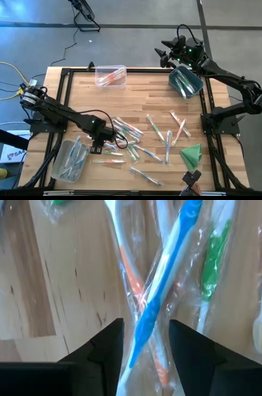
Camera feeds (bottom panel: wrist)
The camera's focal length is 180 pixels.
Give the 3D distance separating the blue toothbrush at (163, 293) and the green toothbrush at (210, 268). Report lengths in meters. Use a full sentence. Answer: The distance separating the blue toothbrush at (163, 293) and the green toothbrush at (210, 268) is roughly 0.046 m.
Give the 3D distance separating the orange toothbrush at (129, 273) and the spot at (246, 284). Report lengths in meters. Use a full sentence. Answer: The distance separating the orange toothbrush at (129, 273) and the spot at (246, 284) is roughly 0.101 m.
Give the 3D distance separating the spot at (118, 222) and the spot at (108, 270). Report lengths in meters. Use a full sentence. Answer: The distance separating the spot at (118, 222) and the spot at (108, 270) is roughly 0.035 m.
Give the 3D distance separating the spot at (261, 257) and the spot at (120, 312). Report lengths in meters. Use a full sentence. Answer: The distance separating the spot at (261, 257) and the spot at (120, 312) is roughly 0.123 m.
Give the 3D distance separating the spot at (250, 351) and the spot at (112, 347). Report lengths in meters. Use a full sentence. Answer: The distance separating the spot at (250, 351) and the spot at (112, 347) is roughly 0.158 m.
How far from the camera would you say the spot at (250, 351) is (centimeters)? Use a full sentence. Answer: Seen from the camera, the spot at (250, 351) lies at a depth of 16.7 cm.
